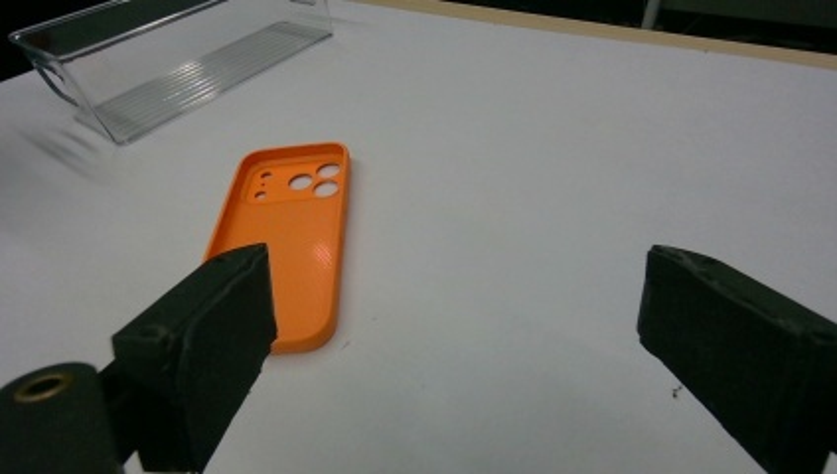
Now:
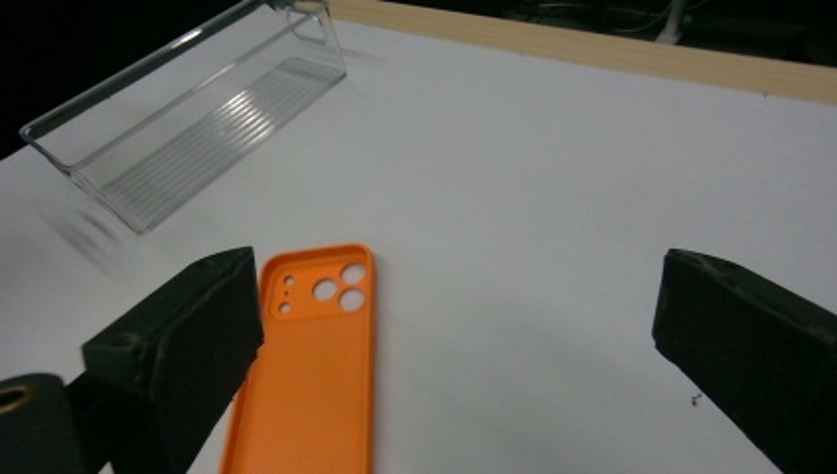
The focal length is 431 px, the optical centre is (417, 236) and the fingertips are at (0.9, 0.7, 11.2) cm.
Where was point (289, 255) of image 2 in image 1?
[268, 152]
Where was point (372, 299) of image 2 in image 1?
[345, 188]
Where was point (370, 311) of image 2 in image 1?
[342, 196]
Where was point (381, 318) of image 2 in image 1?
[354, 202]
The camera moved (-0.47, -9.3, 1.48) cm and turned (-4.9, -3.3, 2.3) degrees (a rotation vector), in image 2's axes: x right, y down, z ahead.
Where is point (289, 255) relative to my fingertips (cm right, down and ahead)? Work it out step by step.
Same point in image 1: (268, 152)
Lens distortion: small
Corrected for the turn = (268, 152) rotated by (4.9, 3.3, -2.3) degrees = (289, 121)
Shift in y = 121 - 255 = -134 px
Pixels from centre = 121 - 236 = -115 px
Depth = (focal length * move down - pixels from centre * move ahead) / shift = (431 * (-9.3) - (-115) * 1.48) / (-134) = (-4008.3 - (-170.2)) / (-134) = -3838.1 / (-134) = 28.6 cm
Right of the camera = (x - centre x) * depth / focal length = (289 - 417) * 28.6 / 431 = -8.5 cm
Down from the camera = (y - centre y) * depth / focal length = (255 - 236) * 28.6 / 431 = 1.3 cm
From the fingertips = (right, down, depth) - fingertips = (-8.5, 1.3, 28.6) - (0.9, 0.7, 11.2) = (-9.4, 0.6, 17.4) cm
Would the fingertips close on that exact spot? no
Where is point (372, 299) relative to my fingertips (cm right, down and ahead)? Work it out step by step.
Same point in image 1: (345, 188)
Lens distortion: small
Corrected for the turn = (345, 188) rotated by (4.9, 3.3, -2.3) degrees = (367, 153)
Shift in y = 153 - 299 = -146 px
Pixels from centre = 153 - 236 = -83 px
Depth = (focal length * move down - pixels from centre * move ahead) / shift = (431 * (-9.3) - (-83) * 1.48) / (-146) = (-4008.3 - (-122.84)) / (-146) = -3885.46 / (-146) = 26.6 cm
Right of the camera = (x - centre x) * depth / focal length = (372 - 417) * 26.6 / 431 = -2.8 cm
Down from the camera = (y - centre y) * depth / focal length = (299 - 236) * 26.6 / 431 = 3.9 cm
From the fingertips = (right, down, depth) - fingertips = (-2.8, 3.9, 26.6) - (0.9, 0.7, 11.2) = (-3.7, 3.2, 15.4) cm
Would the fingertips close on that exact spot? no
